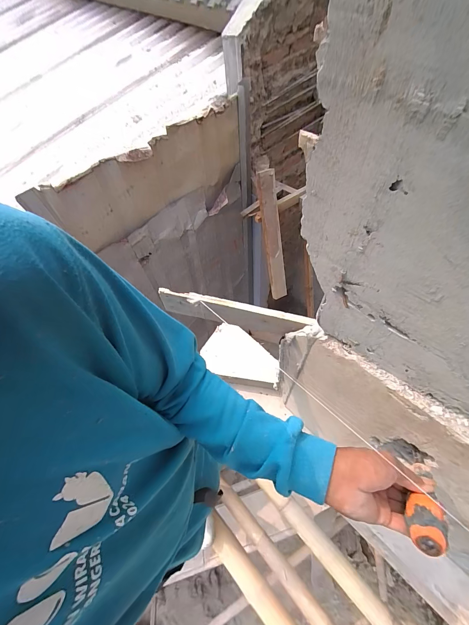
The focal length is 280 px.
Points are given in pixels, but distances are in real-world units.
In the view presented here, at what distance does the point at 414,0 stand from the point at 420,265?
0.484ft

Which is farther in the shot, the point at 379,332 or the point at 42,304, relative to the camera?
the point at 379,332

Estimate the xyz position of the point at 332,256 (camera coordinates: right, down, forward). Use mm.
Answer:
(92, -53, 265)

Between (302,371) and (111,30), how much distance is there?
2.58m

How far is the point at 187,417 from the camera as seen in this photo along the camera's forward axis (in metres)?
0.34

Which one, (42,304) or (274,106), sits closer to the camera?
(42,304)

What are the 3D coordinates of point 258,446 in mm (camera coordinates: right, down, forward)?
(26, 150, 314)

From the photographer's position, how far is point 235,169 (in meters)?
1.57

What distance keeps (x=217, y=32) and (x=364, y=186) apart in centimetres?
204.3

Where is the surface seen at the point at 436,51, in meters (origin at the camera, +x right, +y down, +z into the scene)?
(0.095, -0.123, 0.132)

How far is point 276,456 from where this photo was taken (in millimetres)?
300

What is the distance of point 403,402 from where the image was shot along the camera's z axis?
33.4cm

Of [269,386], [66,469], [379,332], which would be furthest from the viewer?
[269,386]

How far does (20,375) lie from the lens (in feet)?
0.51

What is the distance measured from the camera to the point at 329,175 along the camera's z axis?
0.21m

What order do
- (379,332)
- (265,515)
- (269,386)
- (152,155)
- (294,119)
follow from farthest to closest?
(265,515) > (294,119) > (152,155) > (269,386) > (379,332)

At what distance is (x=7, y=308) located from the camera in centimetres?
14.5

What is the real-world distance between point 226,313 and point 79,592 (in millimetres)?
326

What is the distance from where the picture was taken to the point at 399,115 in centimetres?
15.8

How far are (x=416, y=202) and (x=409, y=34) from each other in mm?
85

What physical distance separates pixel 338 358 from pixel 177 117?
1584 mm

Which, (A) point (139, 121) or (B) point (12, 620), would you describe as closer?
(B) point (12, 620)

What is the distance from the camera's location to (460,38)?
4.92 inches
